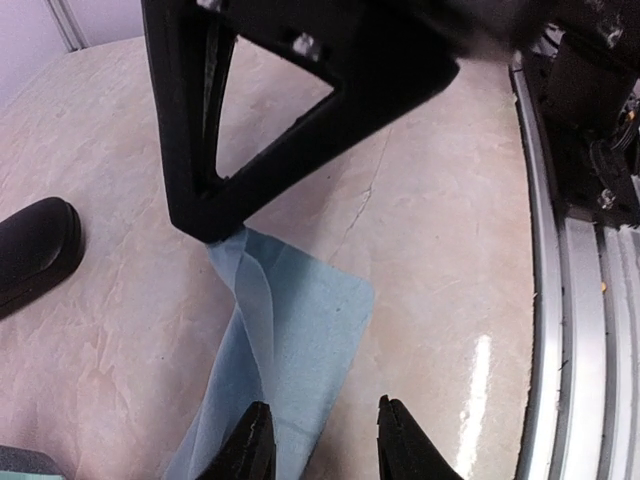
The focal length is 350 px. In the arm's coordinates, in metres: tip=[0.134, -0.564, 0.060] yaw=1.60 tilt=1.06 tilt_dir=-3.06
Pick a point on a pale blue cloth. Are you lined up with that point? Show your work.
Pale blue cloth: at (301, 317)
Where the gripper would land, going straight down: (337, 427)
Gap right in the picture ≈ -0.016 m
Gap up in the picture ≈ 0.051 m
Picture right, in the arm's axes = (cos(yaw), sin(yaw)) = (cos(1.60), sin(1.60)) = (-0.029, 1.000)
Picture up, in the arm's axes = (-sin(yaw), cos(yaw)) = (-1.000, -0.029)
Move = gap right * picture right + gap up * picture up = -0.016 * (-0.029, 1.000) + 0.051 * (-1.000, -0.029) = (-0.051, -0.017) m
Target = tip + move = (0.134, -0.564) + (-0.051, -0.017) = (0.083, -0.581) m
Length of the move = sqrt((-0.051)^2 + (-0.017)^2) = 0.054 m
Lined up (within 0.02 m)? 0.054 >= 0.02, so no
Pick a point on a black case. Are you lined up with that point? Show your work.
Black case: at (41, 237)
Where the gripper would land, going straight down: (337, 427)
Gap right in the picture ≈ -0.178 m
Gap up in the picture ≈ 0.091 m
Picture right, in the arm's axes = (cos(yaw), sin(yaw)) = (cos(1.60), sin(1.60)) = (-0.029, 1.000)
Picture up, in the arm's axes = (-sin(yaw), cos(yaw)) = (-1.000, -0.029)
Move = gap right * picture right + gap up * picture up = -0.178 * (-0.029, 1.000) + 0.091 * (-1.000, -0.029) = (-0.086, -0.181) m
Target = tip + move = (0.134, -0.564) + (-0.086, -0.181) = (0.048, -0.745) m
Length of the move = sqrt((-0.086)^2 + (-0.181)^2) = 0.200 m
Lined up (within 0.02 m)? 0.200 >= 0.02, so no
